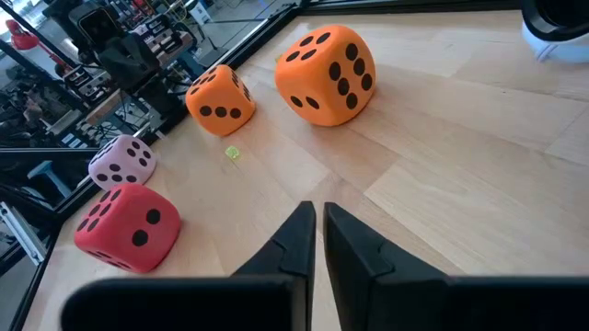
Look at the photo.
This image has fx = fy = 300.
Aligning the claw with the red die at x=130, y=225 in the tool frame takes one hundred eighty-six millimetres to the left and one hundred eighteen millimetres down.
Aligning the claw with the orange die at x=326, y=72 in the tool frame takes twenty millimetres to the right and thirty-eight millimetres up.
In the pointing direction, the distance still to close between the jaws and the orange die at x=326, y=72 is two hundred millimetres.
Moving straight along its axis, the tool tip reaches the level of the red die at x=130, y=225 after one hundred seventy-nine millimetres.
